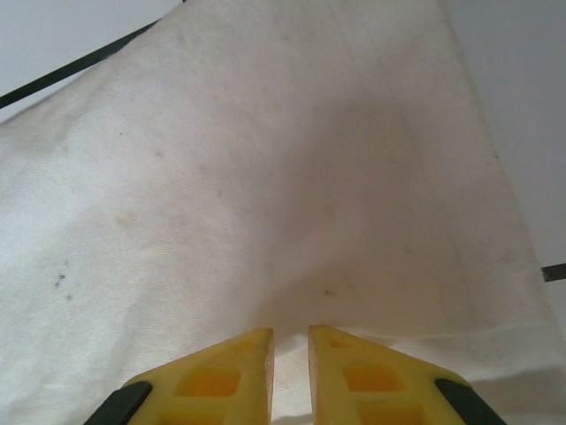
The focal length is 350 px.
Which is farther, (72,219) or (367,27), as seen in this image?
(72,219)

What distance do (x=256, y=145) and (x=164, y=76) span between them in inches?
1.49

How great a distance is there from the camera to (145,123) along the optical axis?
0.375 feet

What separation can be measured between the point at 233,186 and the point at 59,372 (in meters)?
0.105

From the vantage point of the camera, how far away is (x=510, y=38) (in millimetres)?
86

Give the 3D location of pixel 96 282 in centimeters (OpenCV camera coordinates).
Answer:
(-6.8, 2.4, 12.7)

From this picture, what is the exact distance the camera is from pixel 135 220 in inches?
4.71

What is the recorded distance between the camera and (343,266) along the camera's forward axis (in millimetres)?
103

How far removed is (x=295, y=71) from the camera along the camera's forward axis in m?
0.100

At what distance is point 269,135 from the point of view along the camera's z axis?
0.104 meters

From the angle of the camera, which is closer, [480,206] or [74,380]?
[480,206]

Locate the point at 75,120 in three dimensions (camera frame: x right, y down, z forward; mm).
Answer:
(-72, -33, 121)

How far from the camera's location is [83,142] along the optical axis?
121 mm

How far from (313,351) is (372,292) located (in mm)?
32

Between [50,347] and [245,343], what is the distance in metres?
0.102

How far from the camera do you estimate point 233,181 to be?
0.109 metres

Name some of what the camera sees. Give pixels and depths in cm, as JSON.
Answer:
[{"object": "cream fabric", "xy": [265, 177], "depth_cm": 10.6}]

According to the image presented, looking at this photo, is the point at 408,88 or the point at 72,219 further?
the point at 72,219
